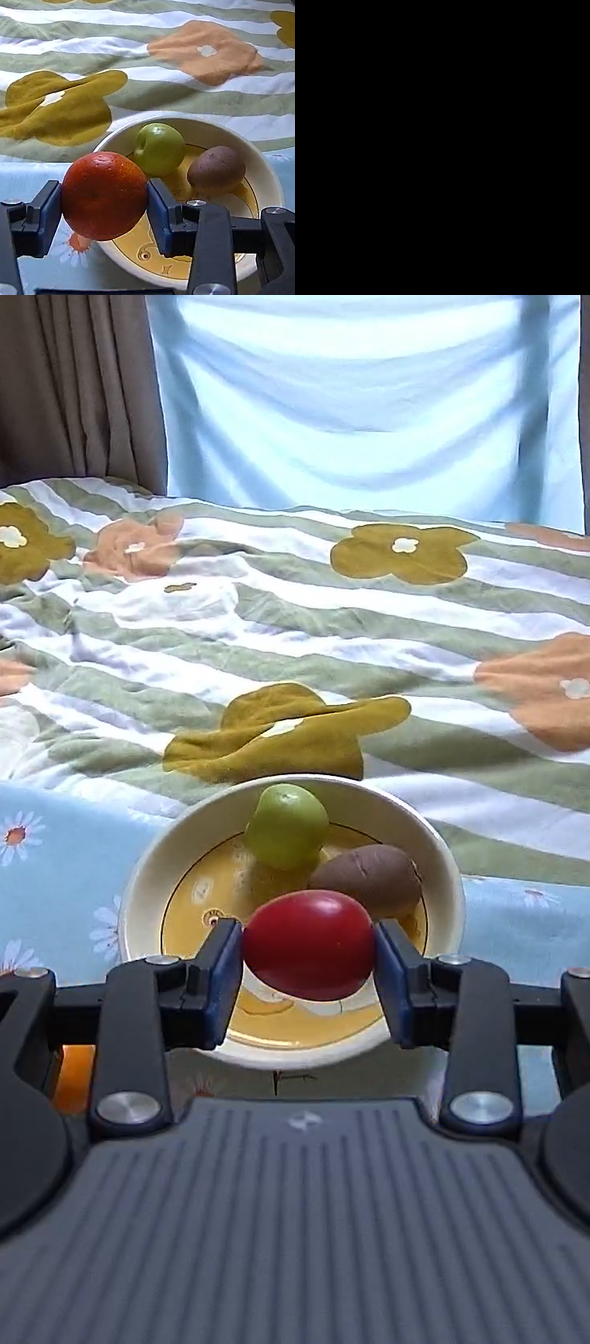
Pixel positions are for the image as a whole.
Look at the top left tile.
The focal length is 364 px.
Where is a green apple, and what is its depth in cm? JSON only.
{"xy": [160, 149], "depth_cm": 34.8}
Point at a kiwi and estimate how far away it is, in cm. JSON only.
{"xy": [216, 170], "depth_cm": 33.7}
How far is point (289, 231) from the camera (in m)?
0.088
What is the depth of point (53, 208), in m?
0.125
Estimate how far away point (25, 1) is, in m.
1.011
